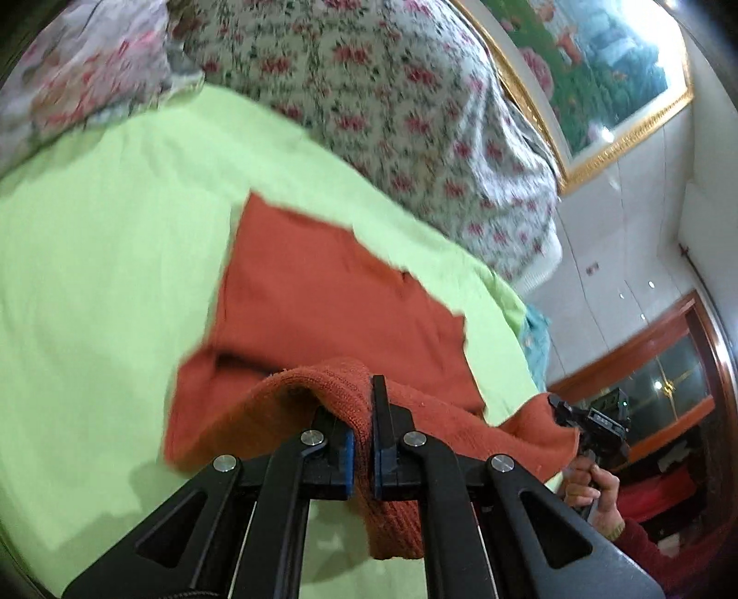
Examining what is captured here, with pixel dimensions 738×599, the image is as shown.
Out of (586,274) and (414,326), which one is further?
(586,274)

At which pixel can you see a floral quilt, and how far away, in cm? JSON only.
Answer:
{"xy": [392, 102], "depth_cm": 39.9}

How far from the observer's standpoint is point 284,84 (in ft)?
1.157

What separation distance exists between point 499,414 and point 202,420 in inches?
22.09

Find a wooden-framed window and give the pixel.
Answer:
(669, 378)

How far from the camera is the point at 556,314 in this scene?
1694 millimetres

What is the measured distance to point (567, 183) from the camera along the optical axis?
0.866m

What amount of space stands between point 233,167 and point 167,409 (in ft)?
1.021

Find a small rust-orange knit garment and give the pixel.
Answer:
[323, 300]

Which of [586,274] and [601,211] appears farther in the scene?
[586,274]

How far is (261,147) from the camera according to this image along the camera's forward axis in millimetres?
368

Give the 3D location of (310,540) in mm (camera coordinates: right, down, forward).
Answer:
(-49, 205, 183)

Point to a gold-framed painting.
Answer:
(600,69)

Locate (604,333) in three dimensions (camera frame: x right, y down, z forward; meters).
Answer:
(1.713, 0.199, 1.514)

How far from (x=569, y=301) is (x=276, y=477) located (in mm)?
2107

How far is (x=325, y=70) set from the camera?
34.1cm

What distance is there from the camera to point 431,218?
24.96 inches

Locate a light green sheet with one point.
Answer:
(102, 277)

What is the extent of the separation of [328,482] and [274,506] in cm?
1.8

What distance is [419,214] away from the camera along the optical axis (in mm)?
621

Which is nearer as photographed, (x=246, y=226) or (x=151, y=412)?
(x=151, y=412)

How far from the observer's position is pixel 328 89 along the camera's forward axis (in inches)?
14.64
